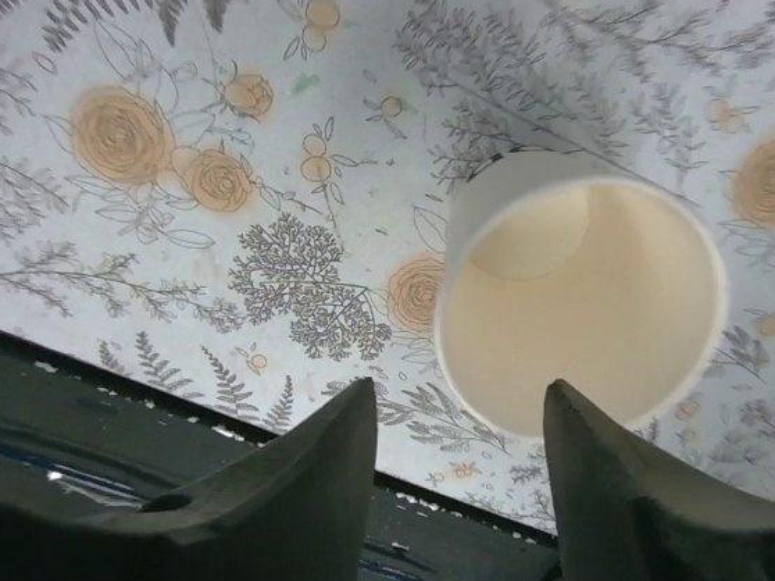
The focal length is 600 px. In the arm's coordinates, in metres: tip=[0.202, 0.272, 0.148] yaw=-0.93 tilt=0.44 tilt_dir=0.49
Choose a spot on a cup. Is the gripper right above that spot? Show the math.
Cup: at (581, 299)
Going straight down, the gripper lands at: (452, 333)
Offset right in the image ≈ 0.058 m
Offset up in the image ≈ -0.022 m (measured parallel to the ground, though from here the point appears above the landing spot)
Image right, in the arm's axes = (cos(yaw), sin(yaw)) = (cos(-0.93), sin(-0.93)) = (0.598, -0.802)
Image up, in the arm's axes = (-sin(yaw), cos(yaw)) = (0.802, 0.598)
Move = offset right × image right + offset up × image up = 0.058 × (0.598, -0.802) + (-0.022) × (0.802, 0.598) = (0.017, -0.060) m
New position = tip + move = (0.202, 0.272) + (0.017, -0.060) = (0.219, 0.212) m
Distance to move = √(0.017² + (-0.060)²) = 0.062 m
Lined up (within 0.02 m)? 0.062 ≥ 0.02, so no
